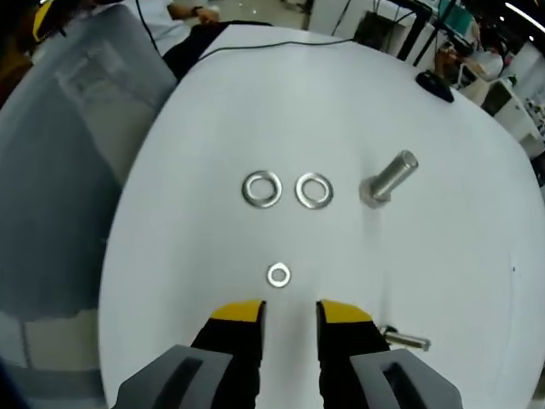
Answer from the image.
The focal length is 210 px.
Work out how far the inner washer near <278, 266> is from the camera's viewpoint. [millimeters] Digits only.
163
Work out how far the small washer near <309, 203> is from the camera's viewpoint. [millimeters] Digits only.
186
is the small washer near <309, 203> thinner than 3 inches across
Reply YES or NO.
YES
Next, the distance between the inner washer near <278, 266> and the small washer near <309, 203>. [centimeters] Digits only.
6.1
